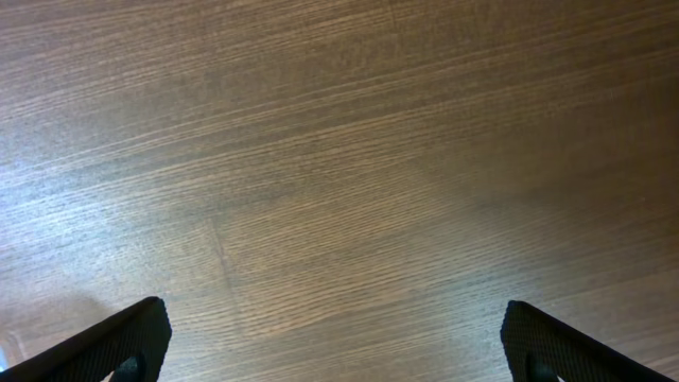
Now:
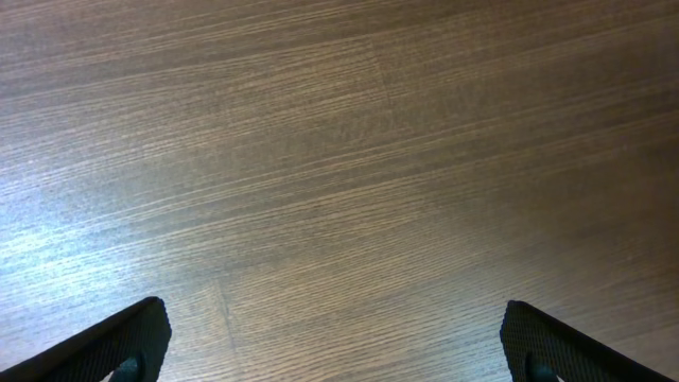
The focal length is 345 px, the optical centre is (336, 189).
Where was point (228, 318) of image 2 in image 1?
[223, 258]
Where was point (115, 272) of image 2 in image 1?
[102, 210]
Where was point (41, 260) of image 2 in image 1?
[23, 198]
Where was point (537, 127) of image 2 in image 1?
[557, 56]
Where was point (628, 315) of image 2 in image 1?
[635, 257]
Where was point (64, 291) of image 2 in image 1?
[50, 230]
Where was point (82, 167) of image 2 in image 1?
[57, 97]
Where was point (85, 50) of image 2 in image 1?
out of view
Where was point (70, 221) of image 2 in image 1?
[50, 156]
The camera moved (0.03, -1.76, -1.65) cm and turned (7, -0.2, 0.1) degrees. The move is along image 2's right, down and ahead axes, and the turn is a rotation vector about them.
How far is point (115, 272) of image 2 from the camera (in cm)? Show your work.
Match in image 1: (102, 210)
Lens distortion: small
Without the rotation = (102, 210) rotated by (-7, 0.2, -0.1) degrees = (100, 253)
Disparity in y = 253 - 272 = -19 px
Pixels from centre = 253 - 189 = 64 px
Depth = (focal length × move down - pixels from centre × move ahead) / disparity = (345 × (-1.76) - 64 × (-1.65)) / (-19) = (-607.2 - (-105.6)) / (-19) = -501.6 / (-19) = 26.4 cm
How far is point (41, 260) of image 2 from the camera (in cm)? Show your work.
Match in image 1: (23, 198)
Lens distortion: small
Without the rotation = (23, 198) rotated by (-7, 0.2, -0.1) degrees = (22, 241)
Disparity in x = 22 - 41 = -19 px
Pixels from centre = 22 - 336 = -314 px
Depth = (focal length × move right - pixels from centre × move ahead) / disparity = (345 × 0.03 - (-314) × (-1.65)) / (-19) = (10.35 - 518.1) / (-19) = -507.75 / (-19) = 26.7 cm
